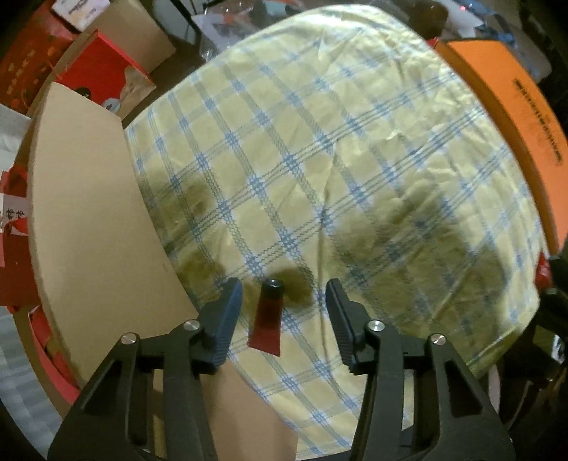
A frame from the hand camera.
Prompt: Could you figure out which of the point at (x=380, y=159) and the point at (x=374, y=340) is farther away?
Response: the point at (x=380, y=159)

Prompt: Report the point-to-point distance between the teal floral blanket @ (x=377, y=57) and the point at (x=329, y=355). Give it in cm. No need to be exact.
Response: not in view

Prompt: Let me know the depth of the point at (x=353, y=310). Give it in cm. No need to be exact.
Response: approx. 9 centimetres

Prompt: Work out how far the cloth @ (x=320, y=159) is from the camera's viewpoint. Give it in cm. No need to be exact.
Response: approx. 15 centimetres

